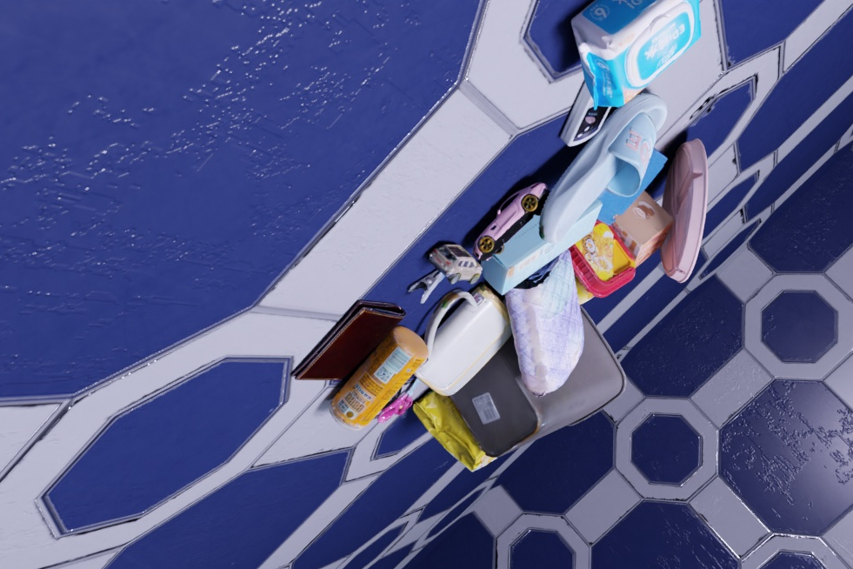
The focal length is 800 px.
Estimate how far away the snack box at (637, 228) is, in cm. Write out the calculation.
Opposite edges: (622, 243), (664, 208)
Physical span ≈ 8.7 cm
Apparent span = √((664 - 622)² + (243 - 208)²) = 55 px
Distance = focal length · physical span / apparent span = 800 · 8.7 / 55 = 126.5 cm
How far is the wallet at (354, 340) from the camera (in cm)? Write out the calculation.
Opposite edges: (387, 303), (313, 380)
Physical span ≈ 12.4 cm
Apparent span = √((387 - 313)² + (380 - 303)²) = 107 px
Distance = focal length · physical span / apparent span = 800 · 12.4 / 107 = 92.7 cm
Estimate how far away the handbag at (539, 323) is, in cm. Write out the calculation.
Opposite edges: (568, 250), (535, 395)
Physical span ≈ 21.7 cm
Apparent span = √((568 - 535)² + (395 - 250)²) = 149 px
Distance = focal length · physical span / apparent span = 800 · 21.7 / 149 = 116.5 cm
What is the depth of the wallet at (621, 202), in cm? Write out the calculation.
Opposite edges: (662, 153), (597, 218)
Physical span ≈ 13.3 cm
Apparent span = √((662 - 597)² + (218 - 153)²) = 92 px
Distance = focal length · physical span / apparent span = 800 · 13.3 / 92 = 115.7 cm
